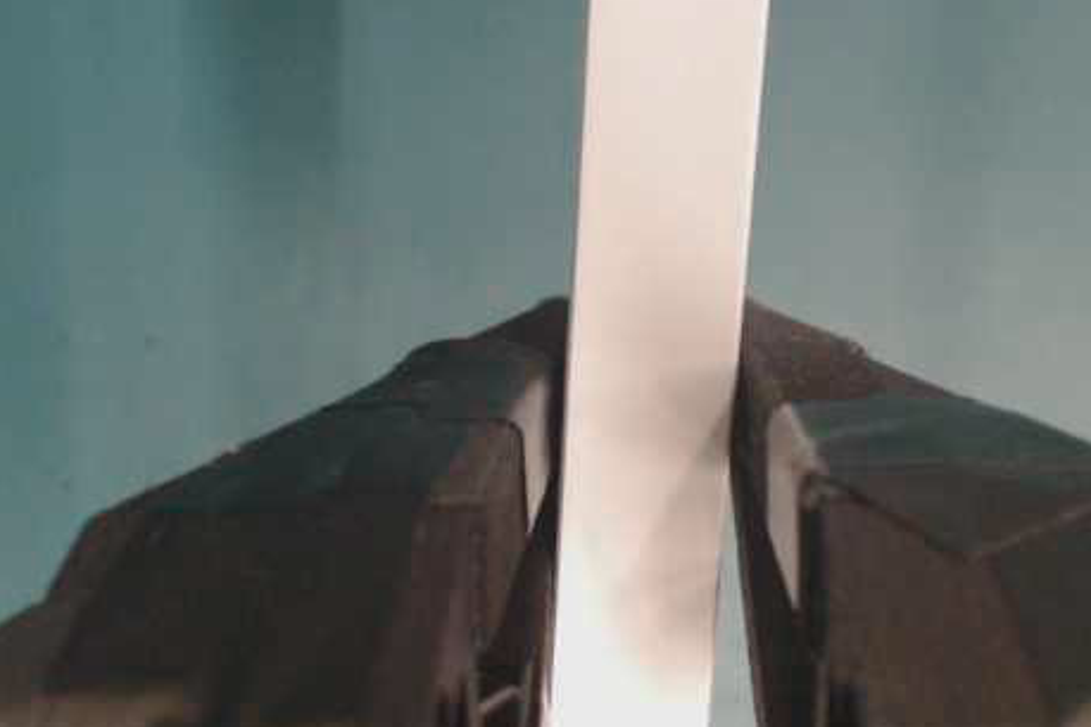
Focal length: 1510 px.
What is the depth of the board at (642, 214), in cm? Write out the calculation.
True span ≈ 1.5 cm
Endpoints: (579, 211), (750, 221)
Span in the image = sqrt((750 - 579)^2 + (221 - 211)^2) = 171 px
Distance = focal length * true span / span in the image = 1510 * 1.5 / 171 = 13.2 cm
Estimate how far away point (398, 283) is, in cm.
34.3
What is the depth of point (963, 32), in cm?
33.4
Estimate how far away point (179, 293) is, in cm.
34.4
